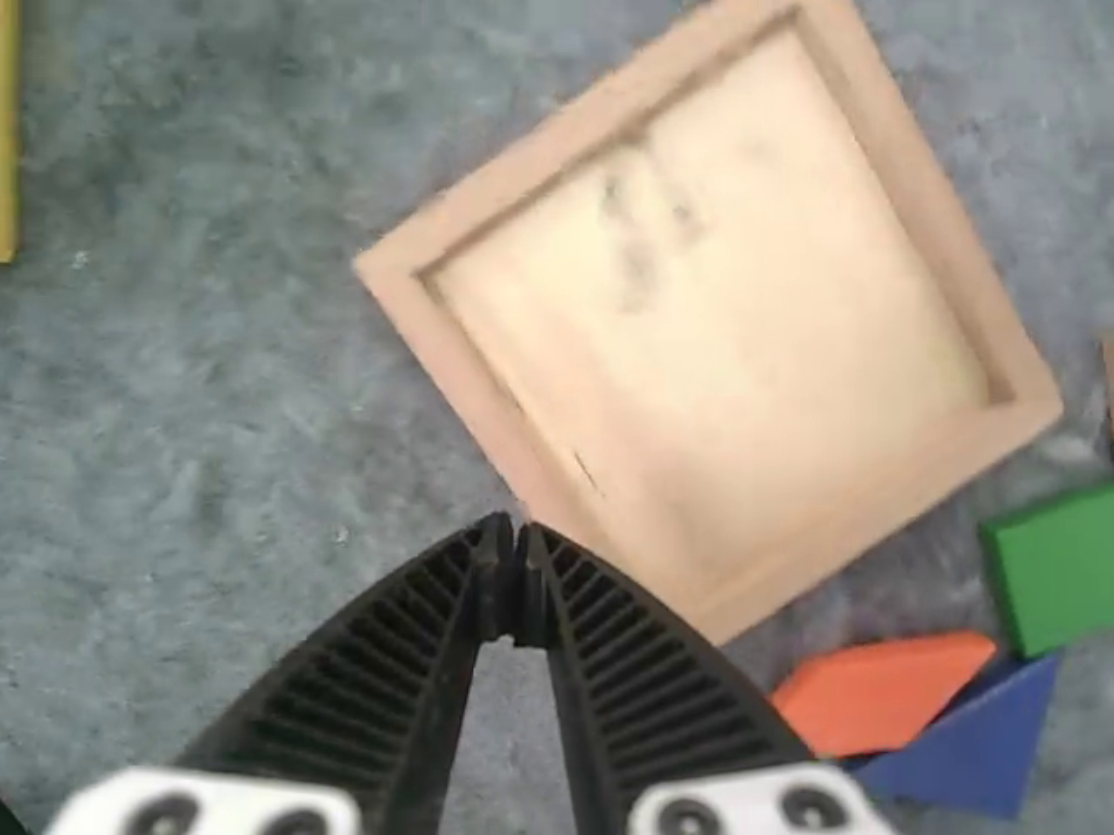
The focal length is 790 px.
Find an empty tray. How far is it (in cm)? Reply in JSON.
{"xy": [592, 141], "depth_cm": 18.4}
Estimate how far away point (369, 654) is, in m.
0.094
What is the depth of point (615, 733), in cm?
8.5
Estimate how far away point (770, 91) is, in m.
0.187
